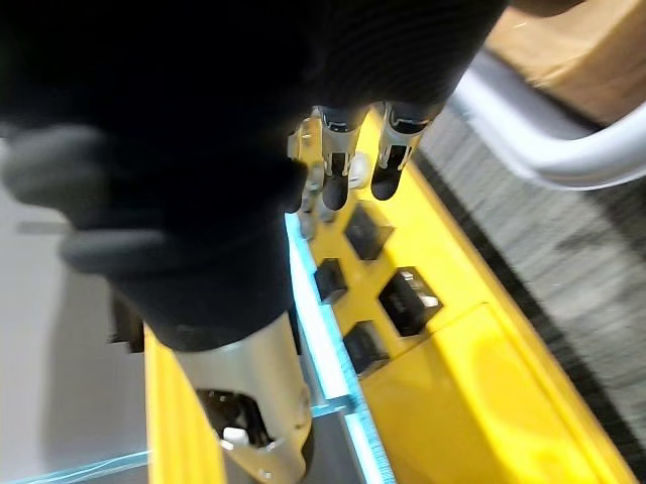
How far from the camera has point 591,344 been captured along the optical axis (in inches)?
19.43

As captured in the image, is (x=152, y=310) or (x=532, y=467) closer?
(x=152, y=310)

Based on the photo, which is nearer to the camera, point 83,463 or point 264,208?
point 264,208

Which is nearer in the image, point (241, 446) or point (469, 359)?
point (241, 446)

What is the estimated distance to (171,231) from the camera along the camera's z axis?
5.3 cm

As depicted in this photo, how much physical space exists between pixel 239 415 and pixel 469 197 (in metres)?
0.72

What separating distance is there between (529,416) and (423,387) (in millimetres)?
174

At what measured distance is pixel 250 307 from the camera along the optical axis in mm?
67

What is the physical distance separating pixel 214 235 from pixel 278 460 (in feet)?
0.25

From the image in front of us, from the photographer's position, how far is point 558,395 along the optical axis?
430 millimetres

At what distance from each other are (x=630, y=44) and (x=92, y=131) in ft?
0.72

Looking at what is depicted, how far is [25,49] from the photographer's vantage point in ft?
0.12

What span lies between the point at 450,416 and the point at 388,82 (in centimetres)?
60.5

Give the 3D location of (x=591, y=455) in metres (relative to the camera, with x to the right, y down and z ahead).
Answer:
(0.361, 0.265, 0.392)

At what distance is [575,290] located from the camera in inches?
20.20

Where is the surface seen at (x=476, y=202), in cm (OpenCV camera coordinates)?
(35.0, -10.9, 66.6)

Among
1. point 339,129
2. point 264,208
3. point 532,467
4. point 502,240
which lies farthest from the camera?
point 502,240

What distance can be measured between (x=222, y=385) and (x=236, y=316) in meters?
0.02

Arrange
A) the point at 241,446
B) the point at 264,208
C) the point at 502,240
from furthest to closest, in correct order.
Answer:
the point at 502,240 → the point at 241,446 → the point at 264,208

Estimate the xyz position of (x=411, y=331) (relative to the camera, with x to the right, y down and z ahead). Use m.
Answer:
(0.188, 0.153, 0.599)

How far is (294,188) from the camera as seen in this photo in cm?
6.3

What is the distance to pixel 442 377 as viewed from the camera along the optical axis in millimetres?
553

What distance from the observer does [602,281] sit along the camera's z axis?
1.584ft
